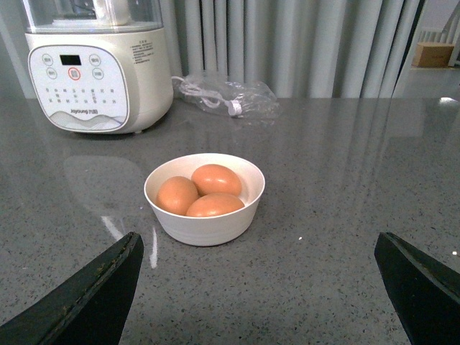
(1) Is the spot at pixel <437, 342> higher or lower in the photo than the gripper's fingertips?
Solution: Lower
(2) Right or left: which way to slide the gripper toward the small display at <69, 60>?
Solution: Left
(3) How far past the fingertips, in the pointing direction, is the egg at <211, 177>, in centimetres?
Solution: Roughly 19.0 centimetres
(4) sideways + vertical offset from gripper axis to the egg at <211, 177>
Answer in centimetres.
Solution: Left: 2.9 centimetres; down: 8.6 centimetres
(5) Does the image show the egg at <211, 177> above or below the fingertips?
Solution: Above
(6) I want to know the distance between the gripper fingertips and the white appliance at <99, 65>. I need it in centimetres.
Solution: Roughly 41.6 centimetres
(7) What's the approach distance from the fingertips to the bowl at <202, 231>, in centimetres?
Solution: Roughly 11.6 centimetres
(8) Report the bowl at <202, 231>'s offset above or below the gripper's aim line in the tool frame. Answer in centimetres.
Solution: Down: 9.7 centimetres
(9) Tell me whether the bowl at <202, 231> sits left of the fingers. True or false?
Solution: True
